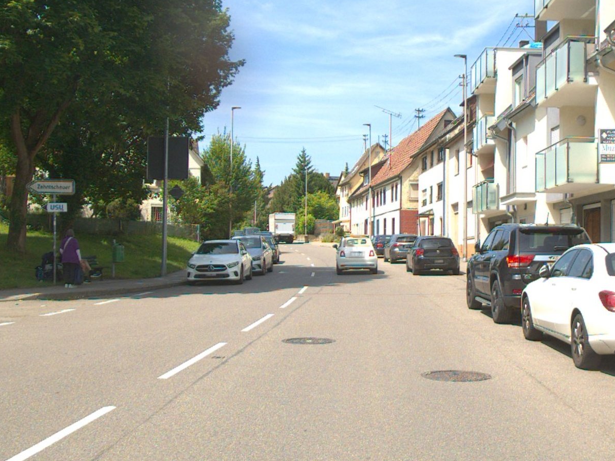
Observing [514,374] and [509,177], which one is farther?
[509,177]

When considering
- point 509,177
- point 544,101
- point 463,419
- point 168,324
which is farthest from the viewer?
point 509,177

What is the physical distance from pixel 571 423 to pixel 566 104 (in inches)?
822

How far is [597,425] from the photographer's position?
6844mm

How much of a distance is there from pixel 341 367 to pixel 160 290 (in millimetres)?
16656

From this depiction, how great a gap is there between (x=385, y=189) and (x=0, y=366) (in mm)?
57383

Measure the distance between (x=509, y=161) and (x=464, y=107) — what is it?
22.6ft

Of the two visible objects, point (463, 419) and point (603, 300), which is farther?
point (603, 300)

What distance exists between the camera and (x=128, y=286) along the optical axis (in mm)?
25523

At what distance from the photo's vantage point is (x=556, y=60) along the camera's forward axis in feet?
81.6

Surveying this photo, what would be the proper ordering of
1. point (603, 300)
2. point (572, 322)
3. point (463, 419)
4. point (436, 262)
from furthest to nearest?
point (436, 262) → point (572, 322) → point (603, 300) → point (463, 419)

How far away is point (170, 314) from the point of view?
17.1 metres

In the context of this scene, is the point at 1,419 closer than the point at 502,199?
Yes

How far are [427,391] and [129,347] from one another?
498 cm

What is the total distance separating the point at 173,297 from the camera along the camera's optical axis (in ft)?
72.9

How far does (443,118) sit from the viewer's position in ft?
202

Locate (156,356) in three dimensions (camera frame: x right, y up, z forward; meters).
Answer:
(-1.94, -1.55, 10.89)

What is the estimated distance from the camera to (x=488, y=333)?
13.7 m

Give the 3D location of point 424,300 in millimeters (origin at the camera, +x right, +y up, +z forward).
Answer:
(2930, -1669, 20733)

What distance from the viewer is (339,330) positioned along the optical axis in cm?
1397

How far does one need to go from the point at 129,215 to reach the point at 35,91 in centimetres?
1917

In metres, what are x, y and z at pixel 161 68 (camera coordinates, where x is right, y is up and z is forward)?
(-4.38, 4.65, 25.34)

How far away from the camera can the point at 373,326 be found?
1456 centimetres
